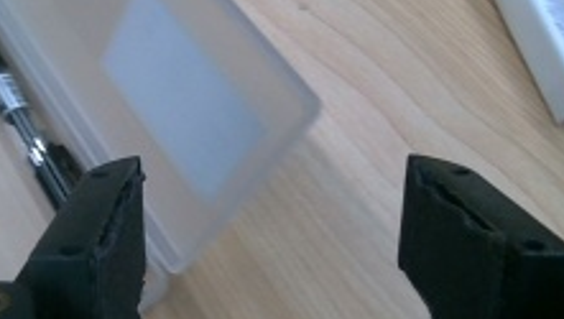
The z-distance from the camera to the point at column 248, row 289 is 174 mm.
The point at column 555, row 100 appears at a camera distance of 206 mm.
Measured from the camera, the point at column 271, row 236 is 182 mm away.
Measured from the camera, the point at column 340, row 54 is 211 mm away.
